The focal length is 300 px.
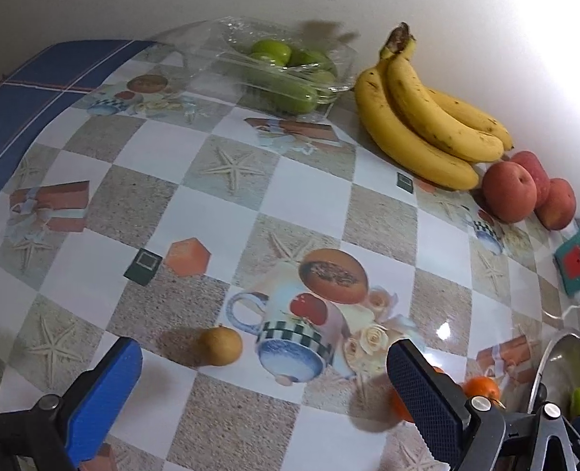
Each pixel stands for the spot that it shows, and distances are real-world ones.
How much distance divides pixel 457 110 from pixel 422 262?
7.55 inches

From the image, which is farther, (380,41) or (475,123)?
(380,41)

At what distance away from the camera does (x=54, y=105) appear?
0.254 meters

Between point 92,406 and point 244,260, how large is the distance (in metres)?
0.151

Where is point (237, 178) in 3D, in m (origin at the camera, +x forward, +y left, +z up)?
(0.238, 0.043, 0.047)

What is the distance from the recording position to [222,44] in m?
0.317

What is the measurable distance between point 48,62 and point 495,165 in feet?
2.218

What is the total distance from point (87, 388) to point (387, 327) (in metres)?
0.193

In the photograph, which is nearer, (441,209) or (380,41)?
(441,209)

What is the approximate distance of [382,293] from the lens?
216 millimetres

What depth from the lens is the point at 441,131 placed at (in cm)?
25.8

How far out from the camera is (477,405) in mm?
64

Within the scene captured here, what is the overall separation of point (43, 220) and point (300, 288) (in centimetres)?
21.8

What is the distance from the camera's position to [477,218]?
286 millimetres

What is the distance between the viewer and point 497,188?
0.279m

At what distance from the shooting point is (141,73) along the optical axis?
11.91 inches

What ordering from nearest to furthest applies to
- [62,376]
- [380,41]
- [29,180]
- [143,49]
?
[62,376], [29,180], [380,41], [143,49]

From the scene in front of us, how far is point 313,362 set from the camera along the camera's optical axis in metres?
0.180

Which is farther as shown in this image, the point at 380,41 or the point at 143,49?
the point at 143,49

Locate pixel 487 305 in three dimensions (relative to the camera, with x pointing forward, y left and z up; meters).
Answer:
(0.232, -0.190, -0.062)

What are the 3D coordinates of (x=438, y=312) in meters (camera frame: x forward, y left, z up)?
(0.217, -0.124, -0.061)

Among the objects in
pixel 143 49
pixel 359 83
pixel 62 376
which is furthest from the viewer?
pixel 143 49

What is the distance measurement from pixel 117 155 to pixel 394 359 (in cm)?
25.9
